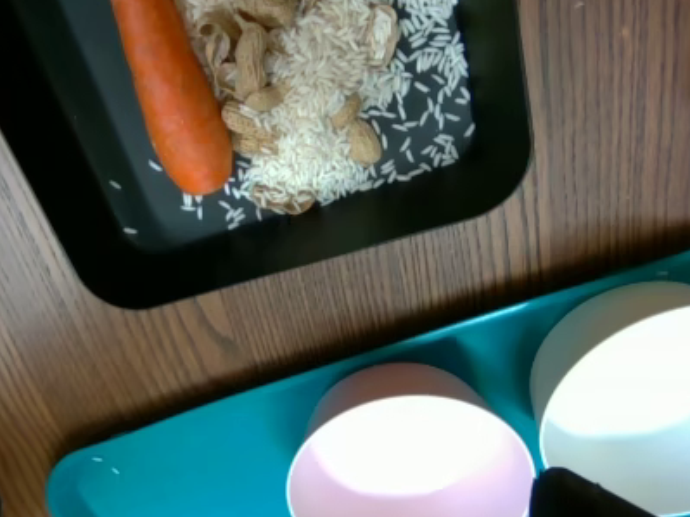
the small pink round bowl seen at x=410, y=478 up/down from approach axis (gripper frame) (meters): down by 0.168
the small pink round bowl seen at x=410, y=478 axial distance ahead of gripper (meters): 0.172
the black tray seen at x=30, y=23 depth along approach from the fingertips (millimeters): 180
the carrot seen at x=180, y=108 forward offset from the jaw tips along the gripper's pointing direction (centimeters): 15.4
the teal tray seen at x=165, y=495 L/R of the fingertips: left
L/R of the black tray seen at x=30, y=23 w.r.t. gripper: left
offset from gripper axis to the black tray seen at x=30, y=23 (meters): left by 0.095, then up by 0.070
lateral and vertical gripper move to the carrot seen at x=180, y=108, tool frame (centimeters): left by 3.2, then up by 4.0
